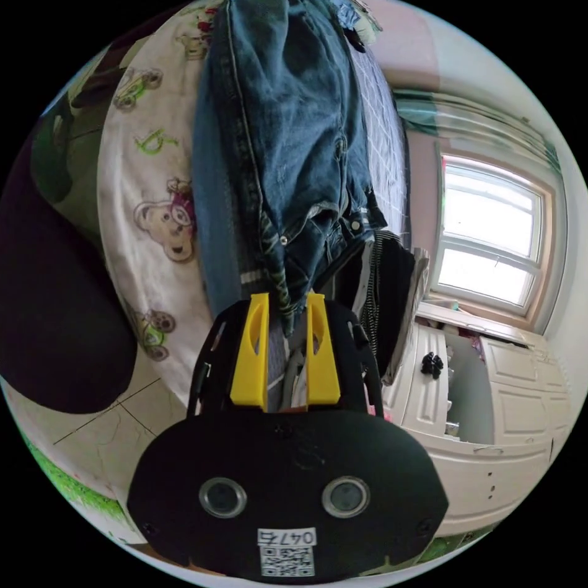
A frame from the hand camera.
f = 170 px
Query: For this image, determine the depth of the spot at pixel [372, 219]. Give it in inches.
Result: 16.2 inches
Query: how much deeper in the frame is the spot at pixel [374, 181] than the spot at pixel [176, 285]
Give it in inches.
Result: 15.0 inches
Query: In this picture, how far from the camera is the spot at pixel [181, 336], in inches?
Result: 5.5 inches
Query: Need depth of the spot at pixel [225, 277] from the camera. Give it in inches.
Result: 6.2 inches
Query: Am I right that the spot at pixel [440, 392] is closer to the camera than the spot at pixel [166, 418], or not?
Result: no
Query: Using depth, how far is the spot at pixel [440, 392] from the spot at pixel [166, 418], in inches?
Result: 45.2 inches
